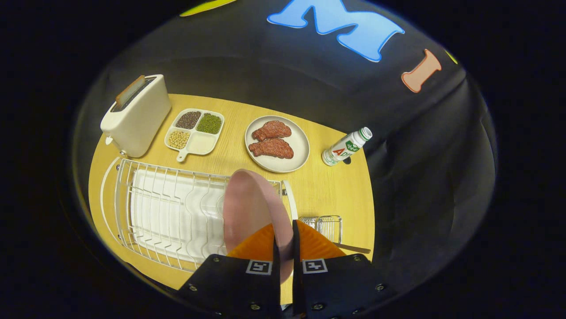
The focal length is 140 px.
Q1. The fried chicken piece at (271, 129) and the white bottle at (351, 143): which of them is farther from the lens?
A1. the fried chicken piece

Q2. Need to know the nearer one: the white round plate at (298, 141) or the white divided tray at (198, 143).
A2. the white divided tray

